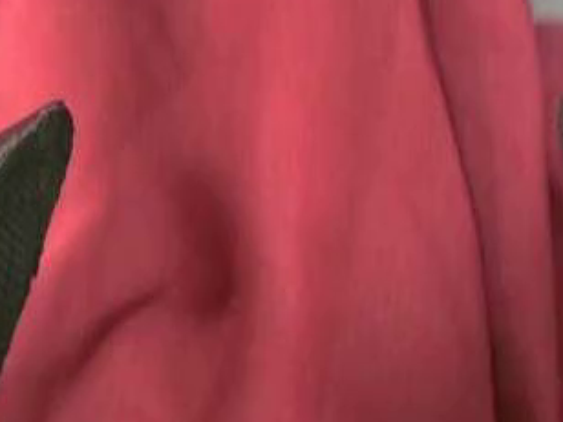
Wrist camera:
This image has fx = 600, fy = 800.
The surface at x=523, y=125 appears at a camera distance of 193 millimetres.
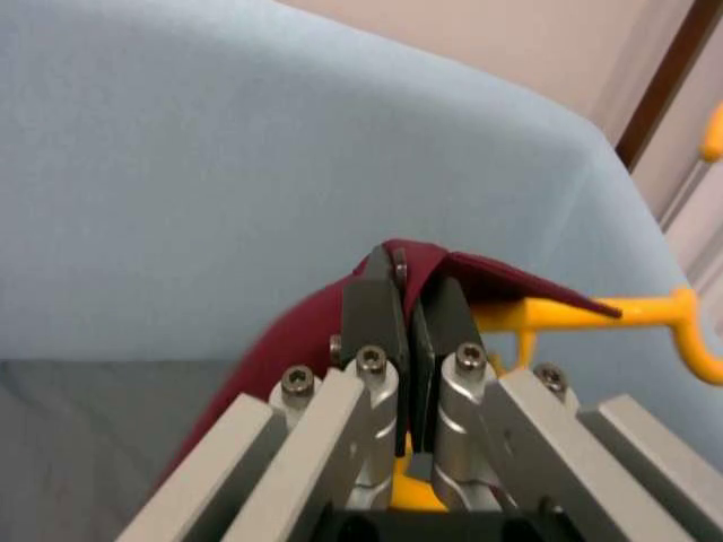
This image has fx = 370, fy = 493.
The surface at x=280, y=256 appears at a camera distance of 542 millimetres.
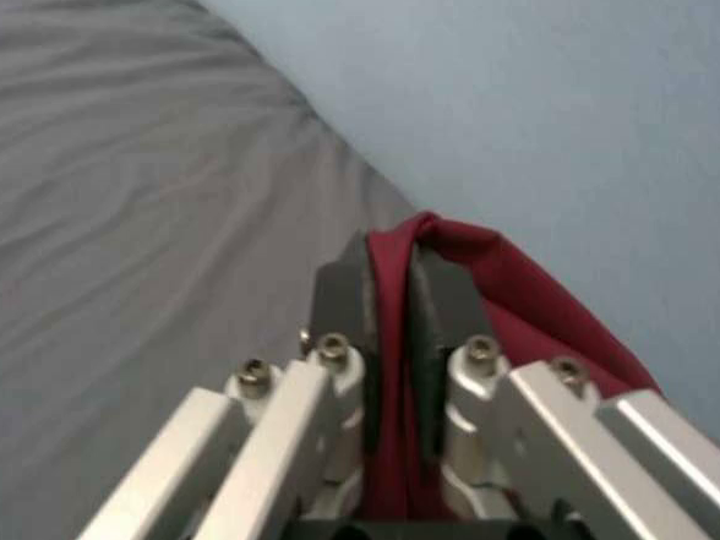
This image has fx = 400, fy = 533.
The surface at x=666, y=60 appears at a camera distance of 312 millimetres.
